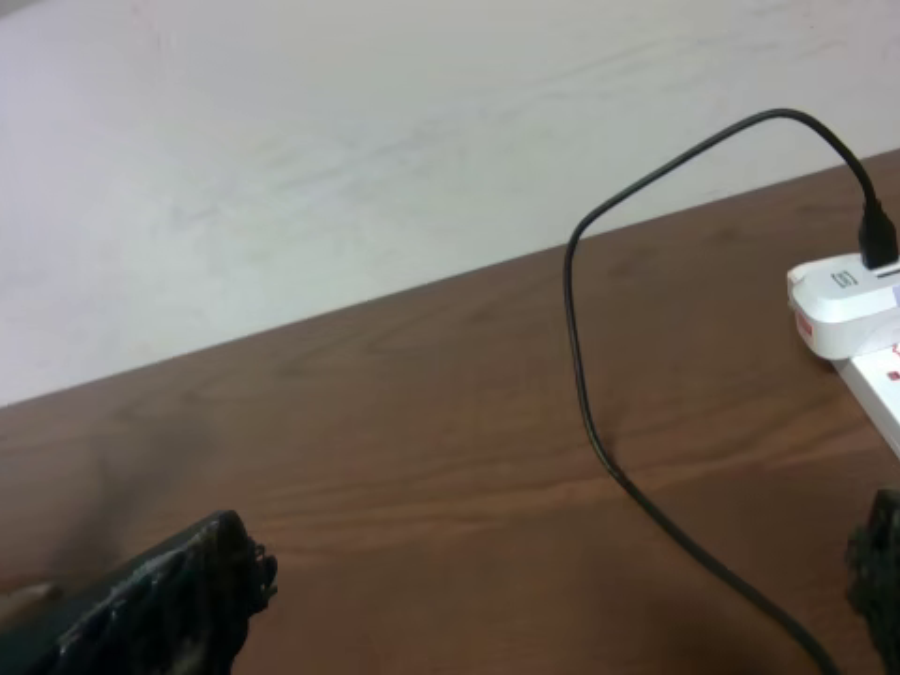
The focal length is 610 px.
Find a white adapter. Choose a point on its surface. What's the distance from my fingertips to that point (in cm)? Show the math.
Where the fingertips would meet: at (540, 557), depth ≈ 9.5 cm
White adapter: at (861, 308), depth ≈ 30.1 cm
Ahead = object depth - fingertip depth = 30.1 - 9.5 = 20.6 cm
Right of the fingertips ≈ 15.9 cm
Down from the fingertips ≈ -4.7 cm
Straight-line distance = √(ahead² + right² + down²) = √(20.6² + 15.9² + (-4.7)²) = 26.4 cm
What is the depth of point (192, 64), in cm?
52.9
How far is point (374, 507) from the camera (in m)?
0.374
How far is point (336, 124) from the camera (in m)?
0.550
